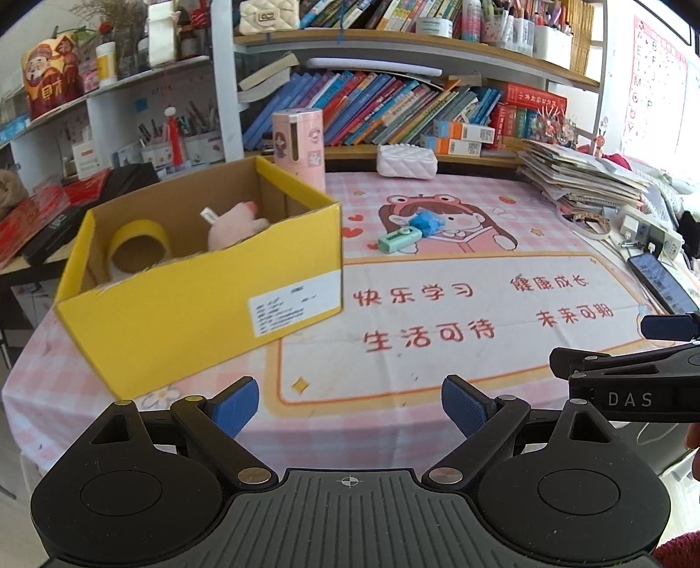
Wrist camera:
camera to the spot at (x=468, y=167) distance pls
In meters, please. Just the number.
0.698

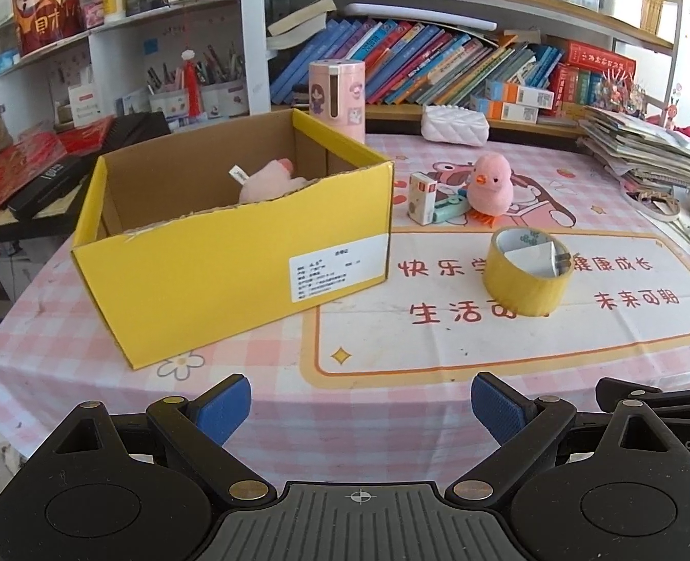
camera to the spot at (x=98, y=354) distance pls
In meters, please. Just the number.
0.275

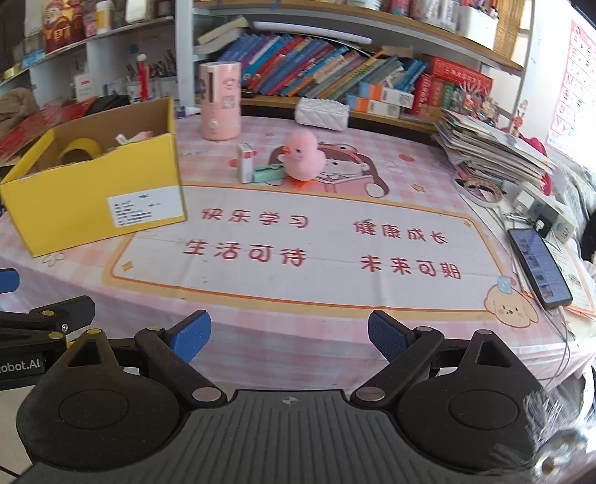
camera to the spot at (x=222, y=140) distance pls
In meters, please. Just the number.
0.522

